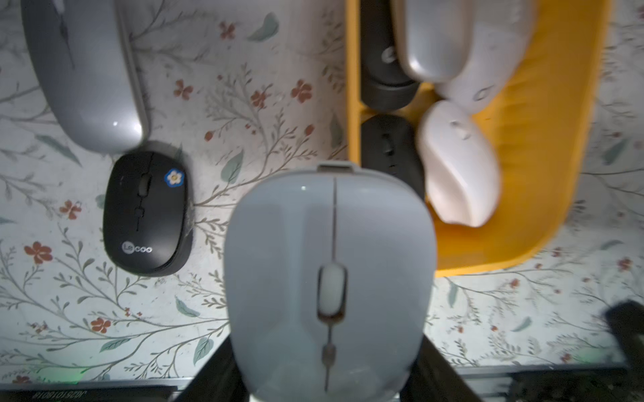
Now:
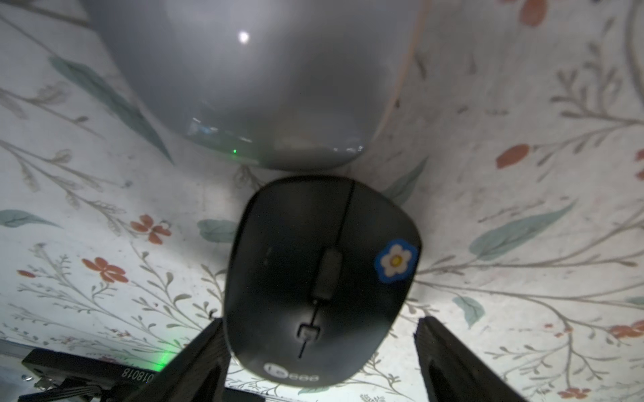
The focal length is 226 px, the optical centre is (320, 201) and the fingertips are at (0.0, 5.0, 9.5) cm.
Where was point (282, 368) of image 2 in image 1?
[130, 242]
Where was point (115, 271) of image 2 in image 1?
[45, 251]
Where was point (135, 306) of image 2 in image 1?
[55, 284]
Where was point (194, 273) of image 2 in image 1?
[95, 237]
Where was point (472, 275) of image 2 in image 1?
[233, 194]
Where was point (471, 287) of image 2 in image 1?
[237, 202]
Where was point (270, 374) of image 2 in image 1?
[125, 251]
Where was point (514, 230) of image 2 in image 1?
[232, 165]
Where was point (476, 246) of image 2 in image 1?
[223, 177]
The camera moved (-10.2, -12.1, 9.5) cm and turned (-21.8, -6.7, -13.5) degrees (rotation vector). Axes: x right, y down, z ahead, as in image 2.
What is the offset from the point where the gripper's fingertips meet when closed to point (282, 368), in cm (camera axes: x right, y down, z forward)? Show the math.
Match in image 1: (130, 242)
Lens distortion: small
Without the rotation = (130, 242) rotated by (21.8, 6.7, 13.5) degrees = (171, 115)
Disparity in y = 115 − 368 = -253 px
Pixels from centre = 115 − 201 = -86 px
Depth = (focal length × move down − pixels from centre × move ahead) / disparity = (226 × (-12.1) − (-86) × 9.5) / (-253) = (-2734.6 − (-817)) / (-253) = -1917.6 / (-253) = 7.6 cm
Right of the camera ≈ -1.3 cm
Down from the camera ≈ 5.3 cm
From the fingertips = (right, down, depth) − fingertips = (-1.3, 5.3, 7.6) − (0.0, 5.0, 9.5) = (-1.3, 0.3, -1.9) cm
Is that point where the fingertips would close? yes
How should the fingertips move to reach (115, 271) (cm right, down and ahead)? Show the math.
Match in image 1: (45, 251)
Lens distortion: small
Without the rotation = (45, 251) rotated by (21.8, 6.7, 13.5) degrees = (99, 106)
Disparity in y = 106 − 271 = -165 px
Pixels from centre = 106 − 201 = -95 px
Depth = (focal length × move down − pixels from centre × move ahead) / disparity = (226 × (-12.1) − (-95) × 9.5) / (-165) = (-2734.6 − (-902.5)) / (-165) = -1832.1 / (-165) = 11.1 cm
Right of the camera = (x − centre x) × depth / focal length = (115 − 320) × 11.1 / 226 = -10.1 cm
Down from the camera = (y − centre y) × depth / focal length = (271 − 201) × 11.1 / 226 = 3.4 cm
From the fingertips = (right, down, depth) − fingertips = (-10.1, 3.4, 11.1) − (0.0, 5.0, 9.5) = (-10.1, -1.6, 1.6) cm
Is that point where the fingertips would close? no
